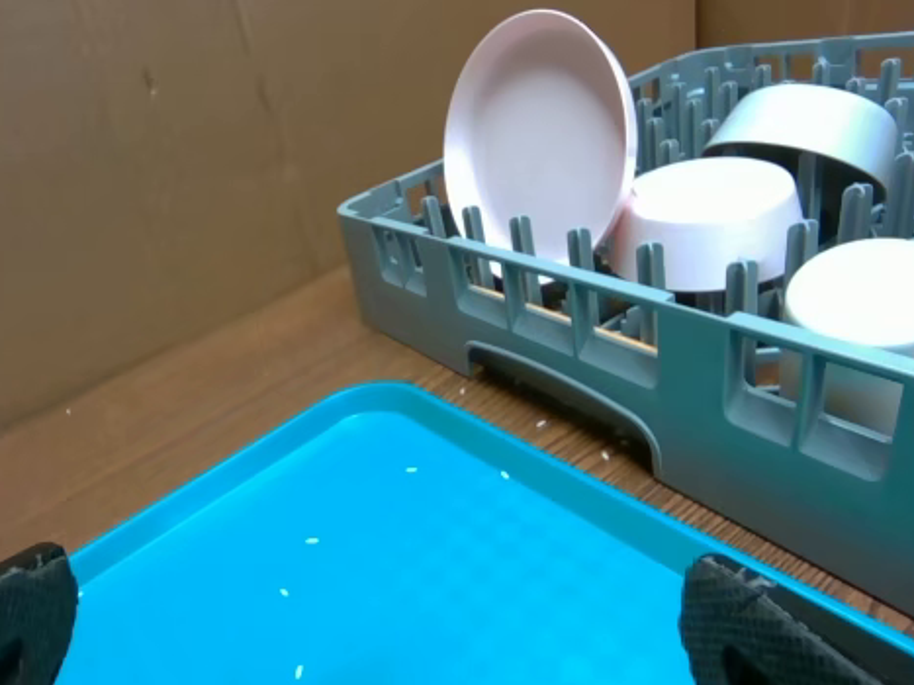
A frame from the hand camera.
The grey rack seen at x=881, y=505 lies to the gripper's right.
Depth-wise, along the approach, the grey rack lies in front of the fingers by 0.12 meters.
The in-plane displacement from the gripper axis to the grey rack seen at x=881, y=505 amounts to 0.19 meters to the right and 0.08 meters down.
